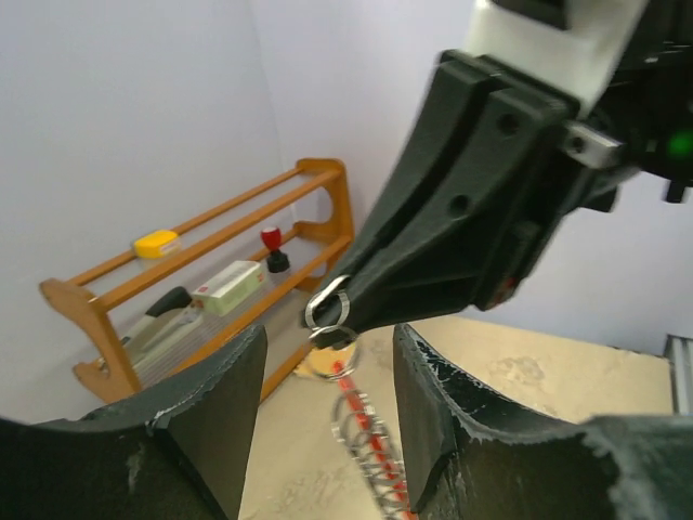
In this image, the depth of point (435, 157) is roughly 16.3 centimeters.
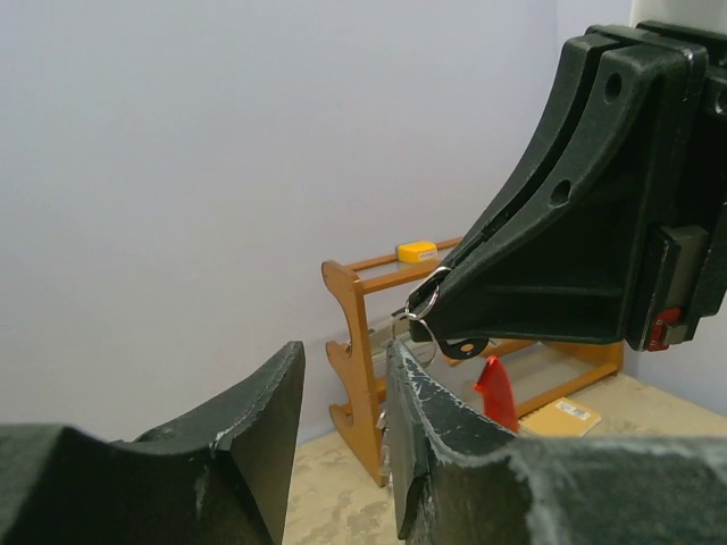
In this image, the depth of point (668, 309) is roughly 14.7 centimeters.
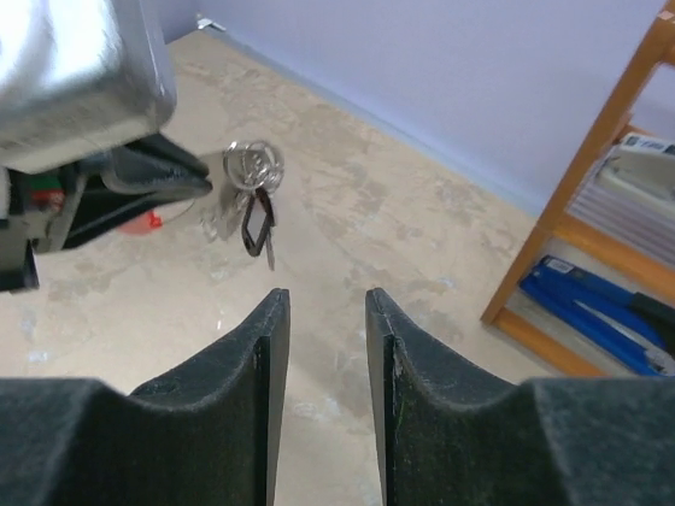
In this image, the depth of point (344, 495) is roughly 36.4 centimeters.
